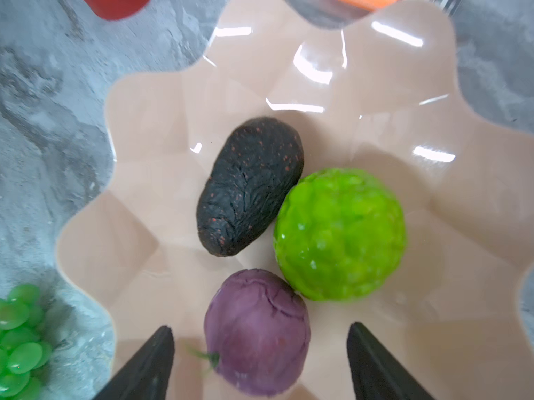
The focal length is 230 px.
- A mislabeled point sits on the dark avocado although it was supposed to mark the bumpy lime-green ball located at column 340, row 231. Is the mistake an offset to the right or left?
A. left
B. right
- A
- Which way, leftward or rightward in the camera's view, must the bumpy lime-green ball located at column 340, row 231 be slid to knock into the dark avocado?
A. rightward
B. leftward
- B
